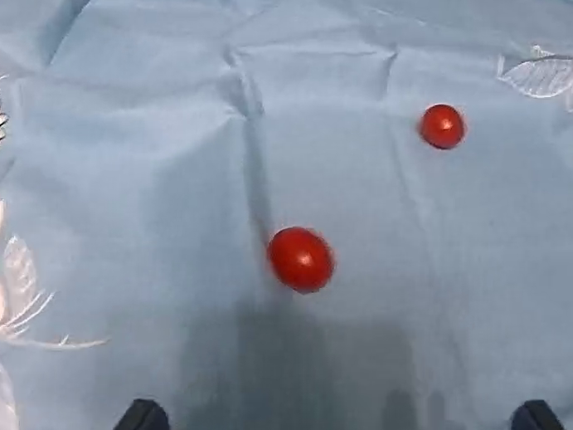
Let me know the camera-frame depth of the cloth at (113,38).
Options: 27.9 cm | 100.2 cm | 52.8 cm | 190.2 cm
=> 27.9 cm
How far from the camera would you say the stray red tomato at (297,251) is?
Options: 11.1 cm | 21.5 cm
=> 21.5 cm
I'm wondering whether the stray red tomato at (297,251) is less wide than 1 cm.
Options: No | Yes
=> No
